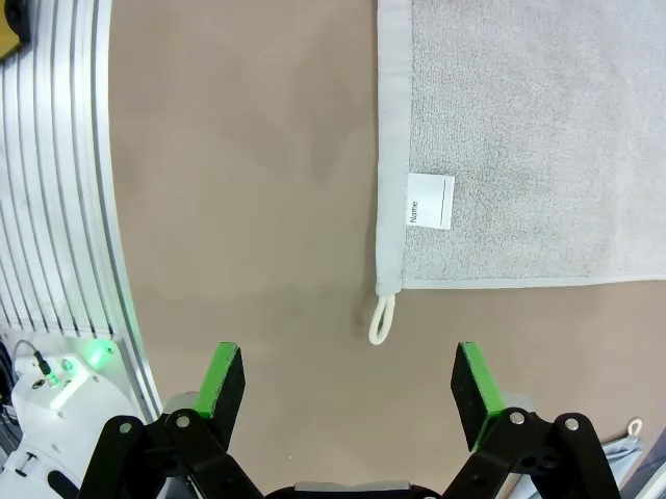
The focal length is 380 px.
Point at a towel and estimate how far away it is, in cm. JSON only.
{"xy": [531, 134], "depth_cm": 20.0}
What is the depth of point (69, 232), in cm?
36.2
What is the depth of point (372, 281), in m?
0.234
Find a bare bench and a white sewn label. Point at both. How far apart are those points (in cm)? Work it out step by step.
Bare bench: at (250, 156), depth ~ 20.4 cm
White sewn label: at (429, 200), depth ~ 21.5 cm
Difference in the image plane ~ 10.5 cm
Depth difference = 21.5 - 20.4 = 1.1 cm
Distance = sqrt(difference in the image plane**2 + depth difference**2) = sqrt(10.5**2 + 1.1**2) = 10.6 cm
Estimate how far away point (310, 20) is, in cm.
17.7
